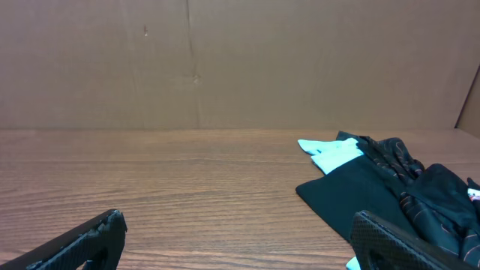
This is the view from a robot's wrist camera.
How far apart sideways are the gripper tips and the cloth at pixel (332, 153), and in what direction? Answer in a sentence. Answer: Measured sideways from the fingers, the position of the cloth at pixel (332, 153) is 18.5 centimetres to the right.
Tool tip moves 20 centimetres along its heading. Still short of the cloth at pixel (332, 153) afterwards? Answer: Yes.
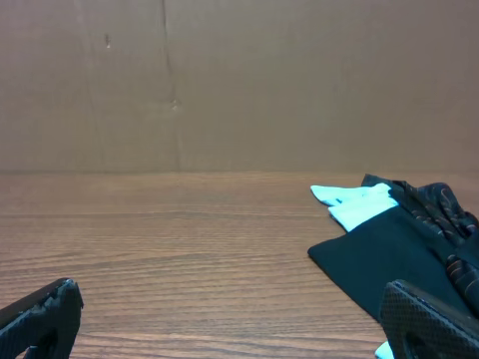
How far apart sideways are the gripper tips and the black cloth at pixel (380, 254), and in what direction? Answer in a sentence. Answer: Measured sideways from the fingers, the position of the black cloth at pixel (380, 254) is 17.4 centimetres to the right.
Tool tip moves 40 centimetres along its heading. Still short of the black cloth at pixel (380, 254) afterwards? Answer: No.
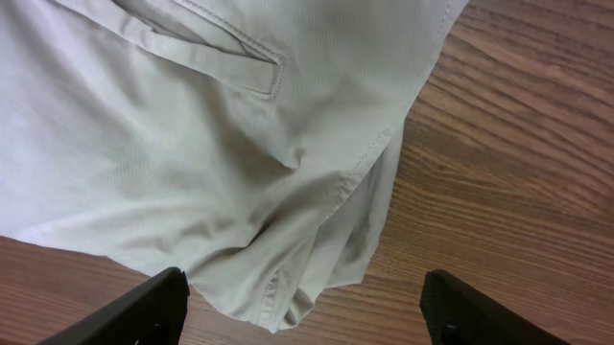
How far apart sideways are the gripper tips and the cloth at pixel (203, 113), and in what direction? Answer in a sentence. Answer: Measured sideways from the fingers, the position of the cloth is 5.5 centimetres to the left.
Tool tip moves 21 centimetres along its heading. Still short of the cloth afterwards? Answer: No.
